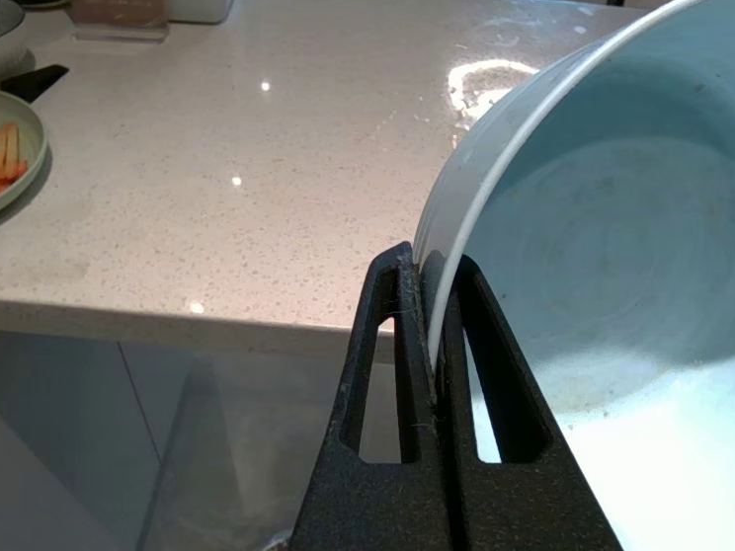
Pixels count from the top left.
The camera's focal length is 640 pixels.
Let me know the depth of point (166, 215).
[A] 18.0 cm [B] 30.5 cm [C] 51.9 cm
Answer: C
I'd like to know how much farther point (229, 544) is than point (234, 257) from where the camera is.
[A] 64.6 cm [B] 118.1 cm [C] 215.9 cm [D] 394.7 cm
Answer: A
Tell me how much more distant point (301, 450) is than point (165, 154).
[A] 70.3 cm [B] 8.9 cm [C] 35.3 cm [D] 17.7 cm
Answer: A
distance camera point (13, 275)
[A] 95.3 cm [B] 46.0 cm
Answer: B
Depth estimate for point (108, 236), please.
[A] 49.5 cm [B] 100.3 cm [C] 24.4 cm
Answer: A
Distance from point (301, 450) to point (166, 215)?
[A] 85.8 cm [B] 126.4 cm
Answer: A
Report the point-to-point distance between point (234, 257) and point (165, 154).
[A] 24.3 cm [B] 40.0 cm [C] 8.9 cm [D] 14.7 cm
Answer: D
